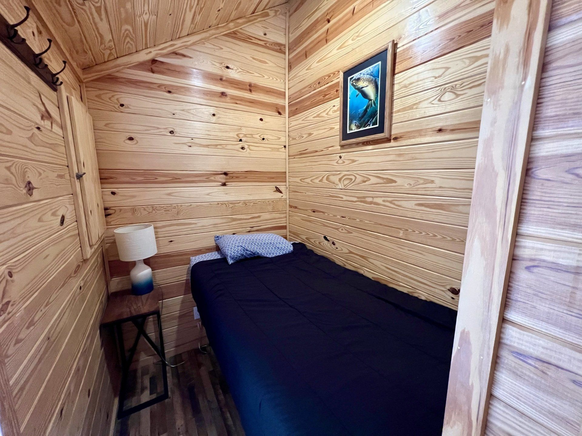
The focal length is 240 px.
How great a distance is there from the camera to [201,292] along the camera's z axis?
62.2 inches

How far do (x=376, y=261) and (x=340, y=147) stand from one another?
83cm

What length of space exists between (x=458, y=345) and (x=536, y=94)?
0.43 m

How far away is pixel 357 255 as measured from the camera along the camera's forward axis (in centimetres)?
170

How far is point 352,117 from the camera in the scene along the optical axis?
160cm

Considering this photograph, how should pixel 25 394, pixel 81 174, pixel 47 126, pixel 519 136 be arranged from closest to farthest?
pixel 519 136 < pixel 25 394 < pixel 47 126 < pixel 81 174

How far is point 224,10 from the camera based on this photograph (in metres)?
1.71

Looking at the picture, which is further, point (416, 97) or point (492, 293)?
point (416, 97)

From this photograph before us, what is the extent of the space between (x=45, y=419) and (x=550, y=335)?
1.16 metres

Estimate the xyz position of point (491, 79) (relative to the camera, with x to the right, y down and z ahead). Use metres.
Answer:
(0.31, -0.22, 0.38)

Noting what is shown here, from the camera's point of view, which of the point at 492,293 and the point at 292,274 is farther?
the point at 292,274

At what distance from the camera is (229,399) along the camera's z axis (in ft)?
5.19

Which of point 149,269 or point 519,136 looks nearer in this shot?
point 519,136

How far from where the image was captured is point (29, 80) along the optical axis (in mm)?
774

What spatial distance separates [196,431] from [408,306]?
135 cm

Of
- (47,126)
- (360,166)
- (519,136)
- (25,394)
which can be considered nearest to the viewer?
(519,136)

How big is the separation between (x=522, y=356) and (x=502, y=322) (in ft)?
0.17

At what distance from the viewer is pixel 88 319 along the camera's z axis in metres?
1.17

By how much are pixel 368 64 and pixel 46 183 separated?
65.0 inches

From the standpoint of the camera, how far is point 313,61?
76.4 inches

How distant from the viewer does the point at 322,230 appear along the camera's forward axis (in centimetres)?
201

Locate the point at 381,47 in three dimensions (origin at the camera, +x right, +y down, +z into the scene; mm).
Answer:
(512, -970, 1388)

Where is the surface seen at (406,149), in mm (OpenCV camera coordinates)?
(624, -373, 1323)
